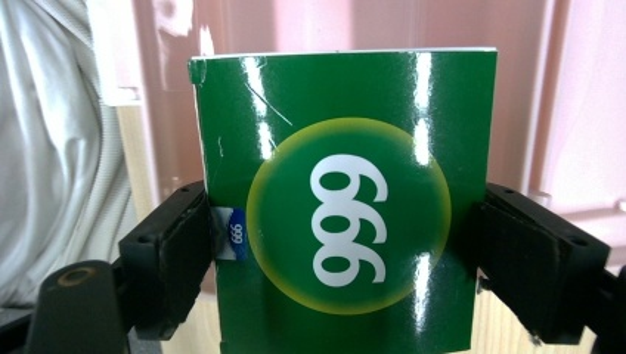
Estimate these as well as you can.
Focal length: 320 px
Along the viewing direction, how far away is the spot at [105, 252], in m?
The camera is 0.333 m from the spot at [105, 252].

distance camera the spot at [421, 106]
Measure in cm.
7.9 cm from the camera.

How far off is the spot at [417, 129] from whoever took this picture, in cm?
Roughly 8.0 cm.

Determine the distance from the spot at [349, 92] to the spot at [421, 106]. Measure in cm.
roughly 1.8 cm

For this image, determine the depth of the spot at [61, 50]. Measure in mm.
That's 277 mm.

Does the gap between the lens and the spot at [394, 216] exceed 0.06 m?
Yep

